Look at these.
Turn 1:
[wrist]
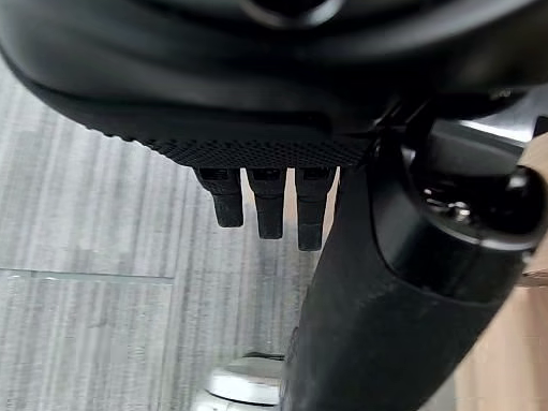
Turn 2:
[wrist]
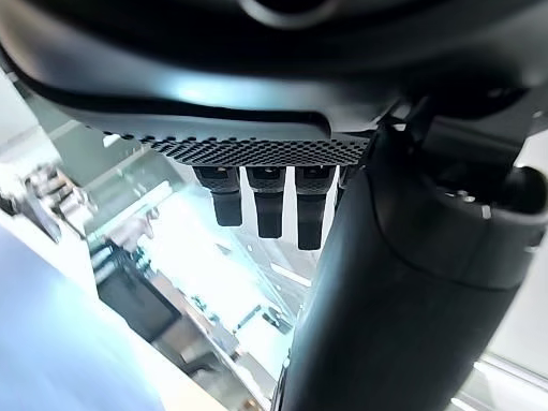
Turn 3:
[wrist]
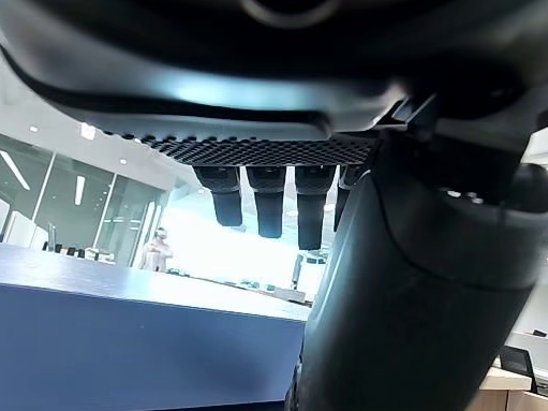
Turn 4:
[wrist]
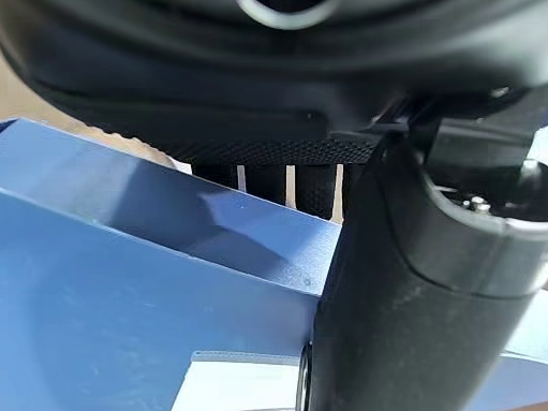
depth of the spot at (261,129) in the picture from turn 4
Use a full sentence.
Relative to the camera, the spot at (261,129) in the picture from turn 4 sits at a depth of 62 mm.
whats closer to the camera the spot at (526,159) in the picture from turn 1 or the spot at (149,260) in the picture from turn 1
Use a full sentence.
Looking at the spot at (526,159) in the picture from turn 1 and the spot at (149,260) in the picture from turn 1, the camera sits closer to the spot at (526,159) in the picture from turn 1.
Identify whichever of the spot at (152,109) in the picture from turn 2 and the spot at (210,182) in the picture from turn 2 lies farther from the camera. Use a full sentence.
In terms of distance to the camera, between the spot at (152,109) in the picture from turn 2 and the spot at (210,182) in the picture from turn 2 the larger belongs to the spot at (210,182) in the picture from turn 2.
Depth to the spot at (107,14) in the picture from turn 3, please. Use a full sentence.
The scene depth at the spot at (107,14) in the picture from turn 3 is 50 mm.
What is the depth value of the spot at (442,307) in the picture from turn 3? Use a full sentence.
From where the picture was taken, the spot at (442,307) in the picture from turn 3 is about 57 mm away.
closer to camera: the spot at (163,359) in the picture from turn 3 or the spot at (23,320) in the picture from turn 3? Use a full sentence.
Depth-wise, of the spot at (163,359) in the picture from turn 3 and the spot at (23,320) in the picture from turn 3, the nearer is the spot at (23,320) in the picture from turn 3.
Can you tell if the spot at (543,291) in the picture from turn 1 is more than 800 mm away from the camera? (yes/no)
no
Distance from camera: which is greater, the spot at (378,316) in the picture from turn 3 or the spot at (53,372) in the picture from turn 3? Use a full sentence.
Ranking the spot at (378,316) in the picture from turn 3 and the spot at (53,372) in the picture from turn 3 by depth, the farther comes out as the spot at (53,372) in the picture from turn 3.
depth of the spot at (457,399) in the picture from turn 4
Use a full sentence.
Along the camera's viewing axis, the spot at (457,399) in the picture from turn 4 is 68 mm out.
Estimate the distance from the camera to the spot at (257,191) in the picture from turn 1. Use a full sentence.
The distance between the lens and the spot at (257,191) in the picture from turn 1 is 133 mm.
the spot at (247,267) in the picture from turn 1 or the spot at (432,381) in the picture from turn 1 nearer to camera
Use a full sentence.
Of the two, the spot at (247,267) in the picture from turn 1 and the spot at (432,381) in the picture from turn 1, the one nearest the camera is the spot at (432,381) in the picture from turn 1.
